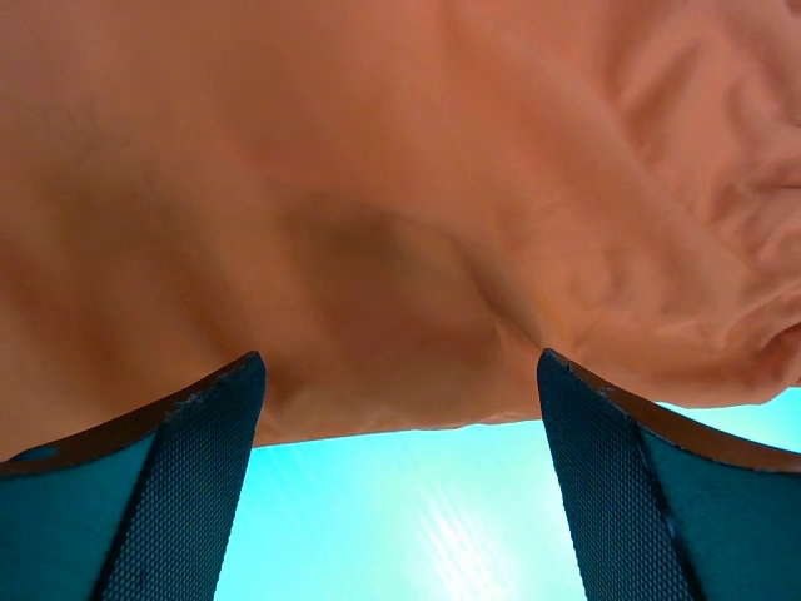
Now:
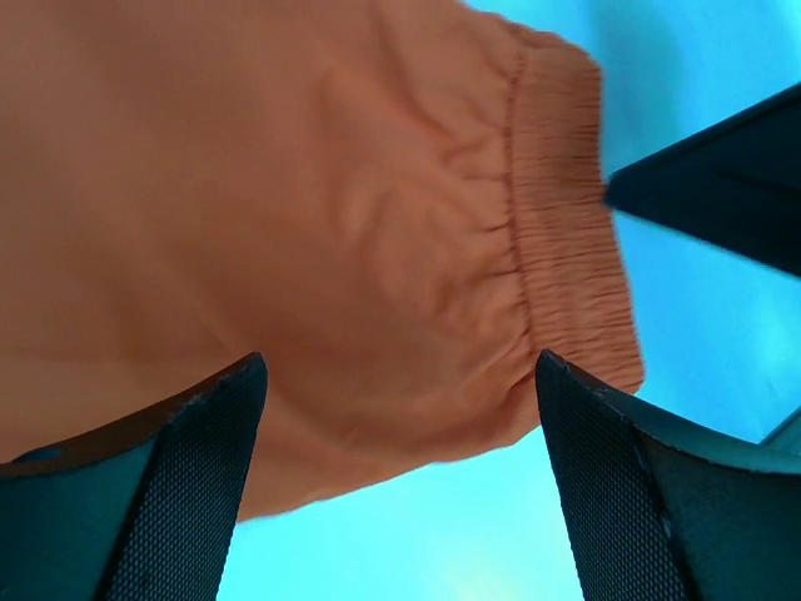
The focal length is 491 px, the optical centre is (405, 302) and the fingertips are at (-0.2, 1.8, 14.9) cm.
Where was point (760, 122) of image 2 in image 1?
out of view
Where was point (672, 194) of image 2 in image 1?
out of view
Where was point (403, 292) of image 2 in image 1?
[678, 186]
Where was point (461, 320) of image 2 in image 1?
[737, 238]
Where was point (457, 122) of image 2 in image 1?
out of view
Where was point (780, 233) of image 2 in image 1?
out of view
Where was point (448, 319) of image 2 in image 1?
[722, 233]
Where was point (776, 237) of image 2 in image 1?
out of view
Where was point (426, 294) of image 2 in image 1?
[702, 196]
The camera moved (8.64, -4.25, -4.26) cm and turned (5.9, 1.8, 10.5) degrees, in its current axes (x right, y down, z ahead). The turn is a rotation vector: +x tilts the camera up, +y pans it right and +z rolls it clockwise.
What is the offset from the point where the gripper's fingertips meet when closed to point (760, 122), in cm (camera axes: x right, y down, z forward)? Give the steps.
In image 1: out of view, so can't triangulate
Depth by eye ≈ 16.0 cm
Right of the camera = (x - centre x) · depth / focal length = (760 - 405) · 16.0 / 491 = 11.6 cm
Down from the camera = (y - centre y) · depth / focal length = (122 - 302) · 16.0 / 491 = -5.9 cm
Offset = (right, down, depth) - fingertips = (11.6, -5.9, 16.0) - (-0.2, 1.8, 14.9) = (11.8, -7.7, 1.1) cm
Between the fingers? no
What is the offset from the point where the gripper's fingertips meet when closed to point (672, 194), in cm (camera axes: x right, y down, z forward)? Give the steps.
In image 1: out of view, so can't triangulate
Depth by eye ≈ 17.9 cm
Right of the camera ≈ 9.9 cm
Down from the camera ≈ -4.0 cm
Offset = (right, down, depth) - fingertips = (9.9, -4.0, 17.9) - (-0.2, 1.8, 14.9) = (10.1, -5.8, 3.0) cm
Between the fingers? no
